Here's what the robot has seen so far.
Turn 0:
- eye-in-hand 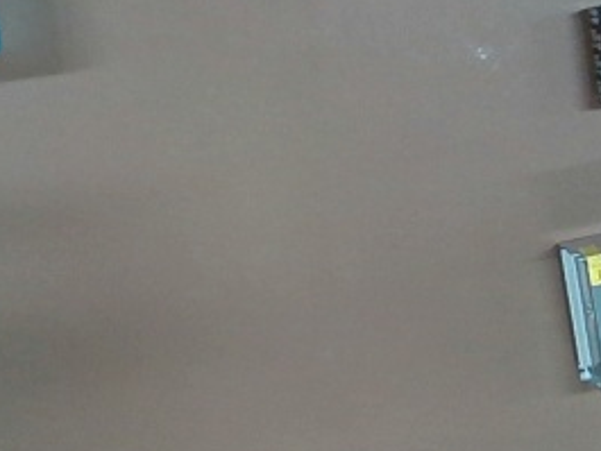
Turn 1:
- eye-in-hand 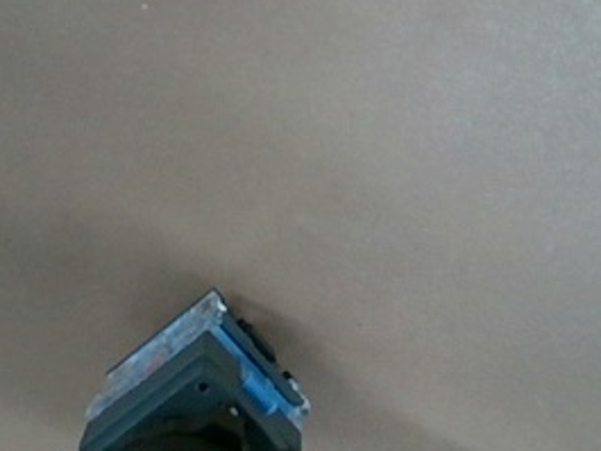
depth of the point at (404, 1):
185 millimetres
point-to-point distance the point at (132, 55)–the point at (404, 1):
59 millimetres
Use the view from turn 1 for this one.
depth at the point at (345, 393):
209 millimetres
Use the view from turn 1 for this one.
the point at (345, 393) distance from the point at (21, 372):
77 millimetres
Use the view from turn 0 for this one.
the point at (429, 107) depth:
561 millimetres
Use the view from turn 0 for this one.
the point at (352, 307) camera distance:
591 millimetres
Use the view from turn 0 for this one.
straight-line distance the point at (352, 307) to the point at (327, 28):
183 millimetres
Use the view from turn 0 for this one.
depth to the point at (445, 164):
571 millimetres
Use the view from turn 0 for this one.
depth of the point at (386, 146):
566 millimetres
